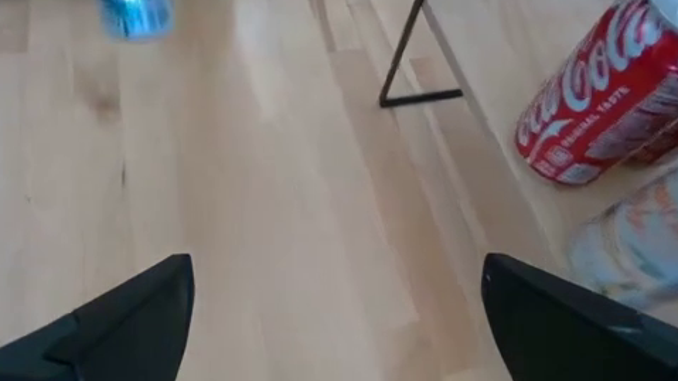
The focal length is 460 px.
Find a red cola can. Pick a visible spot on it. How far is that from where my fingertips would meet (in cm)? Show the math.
Where the fingertips would meet: at (339, 285), depth ≈ 10.9 cm
Red cola can: at (660, 55), depth ≈ 20.9 cm
Ahead = object depth − fingertip depth = 20.9 − 10.9 = 10.0 cm
Right of the fingertips ≈ 15.7 cm
Down from the fingertips ≈ -8.8 cm
Total distance = √(ahead² + right² + down²) = √(10.0² + 15.7² + (-8.8)²) = 20.6 cm
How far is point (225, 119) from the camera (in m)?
0.48
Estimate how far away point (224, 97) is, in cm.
49.7
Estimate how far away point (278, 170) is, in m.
0.46
